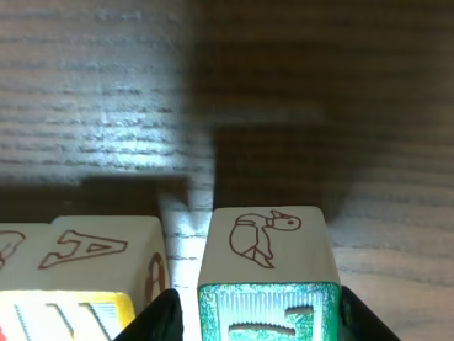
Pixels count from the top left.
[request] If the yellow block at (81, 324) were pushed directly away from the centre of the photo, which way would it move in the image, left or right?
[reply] Left
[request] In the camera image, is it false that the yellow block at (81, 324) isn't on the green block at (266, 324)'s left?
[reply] Yes
